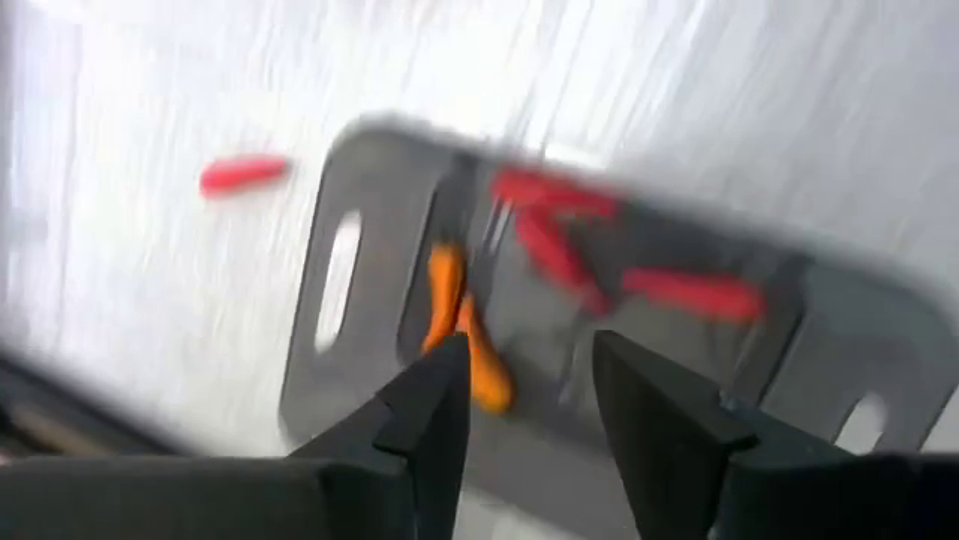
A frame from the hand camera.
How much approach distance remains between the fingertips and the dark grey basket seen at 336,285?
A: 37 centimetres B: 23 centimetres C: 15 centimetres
C
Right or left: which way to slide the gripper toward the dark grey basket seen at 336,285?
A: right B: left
B
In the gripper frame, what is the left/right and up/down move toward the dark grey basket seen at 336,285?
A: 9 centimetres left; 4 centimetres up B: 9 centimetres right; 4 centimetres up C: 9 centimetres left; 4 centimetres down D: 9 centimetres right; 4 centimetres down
C
